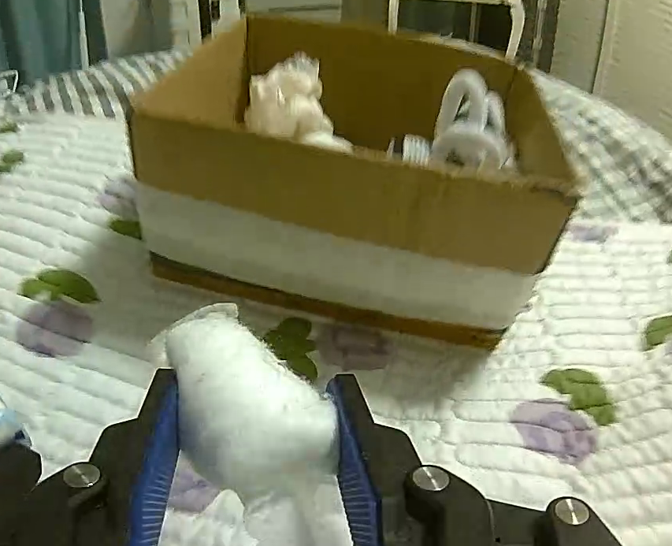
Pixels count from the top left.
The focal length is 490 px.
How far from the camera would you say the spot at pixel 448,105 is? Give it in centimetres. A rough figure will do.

26 centimetres

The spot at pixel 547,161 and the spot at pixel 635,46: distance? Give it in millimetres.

2238 millimetres

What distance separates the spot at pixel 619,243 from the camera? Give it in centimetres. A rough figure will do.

33 centimetres

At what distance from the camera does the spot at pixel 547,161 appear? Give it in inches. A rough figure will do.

10 inches

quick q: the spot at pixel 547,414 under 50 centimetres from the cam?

Yes

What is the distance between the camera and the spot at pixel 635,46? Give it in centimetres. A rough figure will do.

177 centimetres

